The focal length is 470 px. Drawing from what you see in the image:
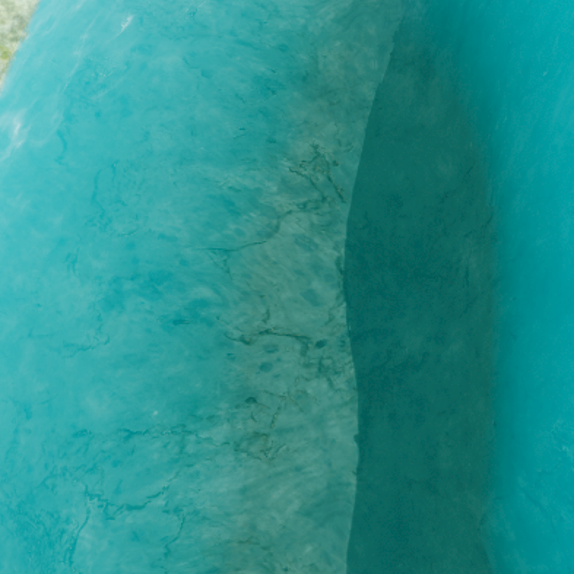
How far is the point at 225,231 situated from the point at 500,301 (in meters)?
5.89

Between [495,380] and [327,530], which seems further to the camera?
[327,530]

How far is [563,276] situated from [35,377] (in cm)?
950

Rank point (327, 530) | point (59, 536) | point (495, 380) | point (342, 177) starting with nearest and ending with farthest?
1. point (495, 380)
2. point (59, 536)
3. point (327, 530)
4. point (342, 177)

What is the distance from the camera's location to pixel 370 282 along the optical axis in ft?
36.8

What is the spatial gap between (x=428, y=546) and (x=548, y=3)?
8.74m

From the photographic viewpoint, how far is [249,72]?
10.4 m

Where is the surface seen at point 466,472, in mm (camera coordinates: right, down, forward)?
(2825, 2818, 7599)

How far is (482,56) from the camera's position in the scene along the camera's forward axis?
716cm

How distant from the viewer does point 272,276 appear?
35.4 ft

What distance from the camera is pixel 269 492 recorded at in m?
9.65

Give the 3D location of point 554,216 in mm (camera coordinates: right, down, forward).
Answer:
(3018, -800, 4997)

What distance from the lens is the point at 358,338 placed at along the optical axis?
35.4ft

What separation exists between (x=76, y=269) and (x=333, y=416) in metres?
6.10

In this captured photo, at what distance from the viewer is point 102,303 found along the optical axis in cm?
984

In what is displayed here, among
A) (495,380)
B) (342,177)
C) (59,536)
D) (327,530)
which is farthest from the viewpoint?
(342,177)

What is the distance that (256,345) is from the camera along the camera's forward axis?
10.4m

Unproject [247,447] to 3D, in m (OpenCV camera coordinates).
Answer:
(-0.71, 3.00, 9.68)

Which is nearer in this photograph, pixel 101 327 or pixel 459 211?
pixel 459 211

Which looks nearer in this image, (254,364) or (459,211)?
(459,211)

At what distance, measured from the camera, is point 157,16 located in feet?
34.0

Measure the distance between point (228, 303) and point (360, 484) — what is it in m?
4.44

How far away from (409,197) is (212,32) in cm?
598
